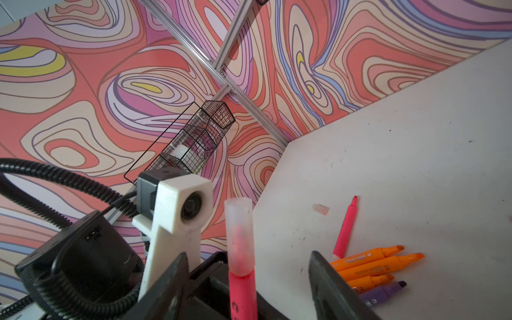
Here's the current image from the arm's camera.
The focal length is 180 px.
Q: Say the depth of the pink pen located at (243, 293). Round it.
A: 9 cm
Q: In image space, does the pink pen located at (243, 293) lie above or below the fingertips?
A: below
